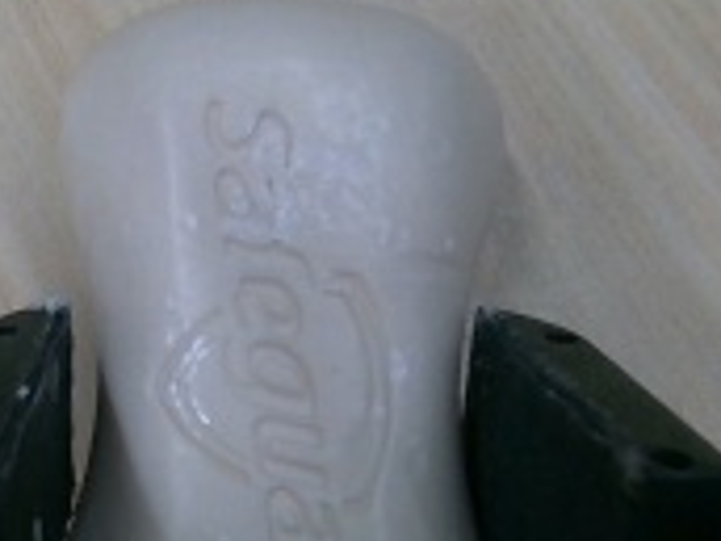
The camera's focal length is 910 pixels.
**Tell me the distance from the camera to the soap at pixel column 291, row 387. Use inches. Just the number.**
3.2

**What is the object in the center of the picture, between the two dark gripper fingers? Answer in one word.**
Soap

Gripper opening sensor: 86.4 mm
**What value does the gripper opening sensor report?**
86.4 mm

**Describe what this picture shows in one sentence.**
A white bar of soap with lettering pressed into it lies on a light wood-like surface between two dark gripper fingers.

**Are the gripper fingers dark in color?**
Yes, the gripper fingers are dark.

